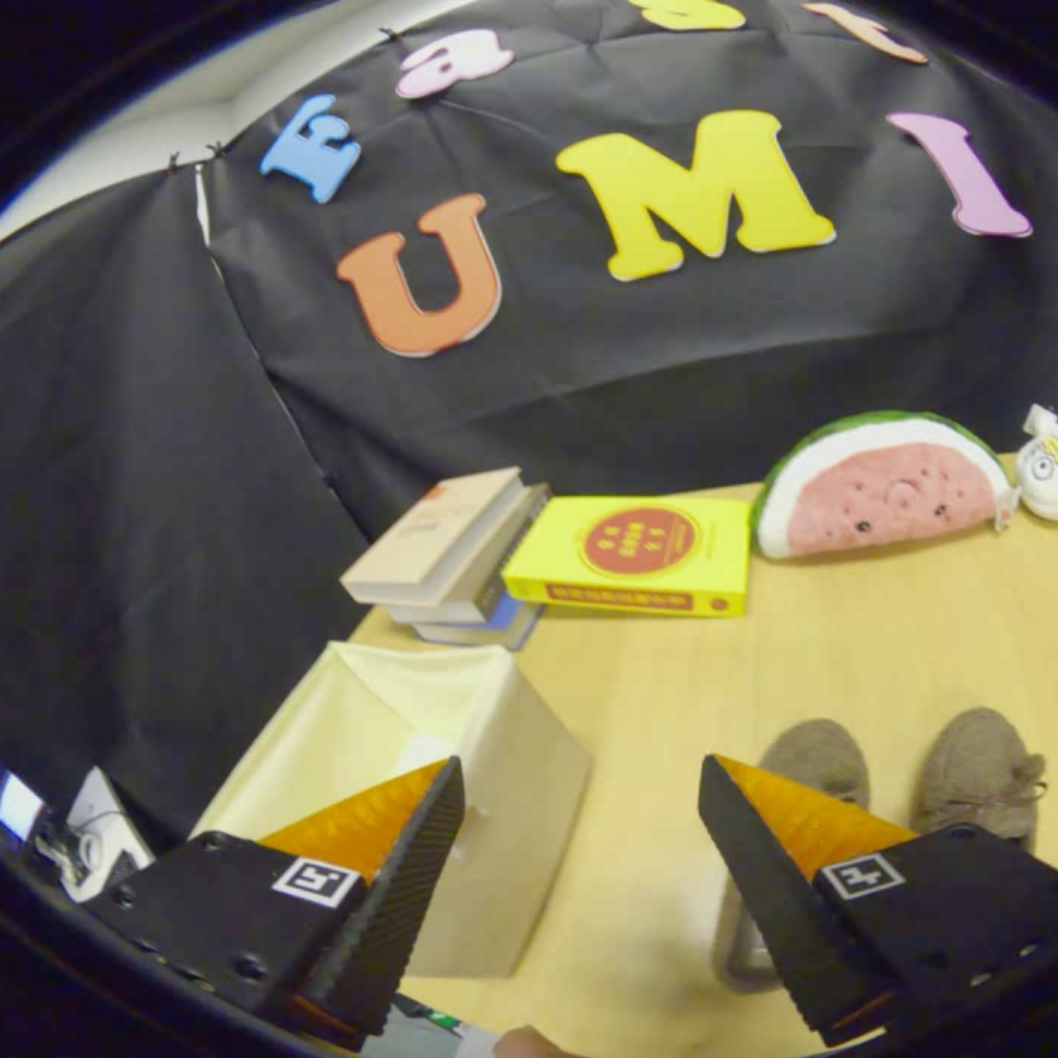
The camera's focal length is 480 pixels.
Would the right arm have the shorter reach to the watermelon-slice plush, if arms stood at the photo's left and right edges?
Yes.
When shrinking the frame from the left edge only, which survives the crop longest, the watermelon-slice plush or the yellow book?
The watermelon-slice plush.
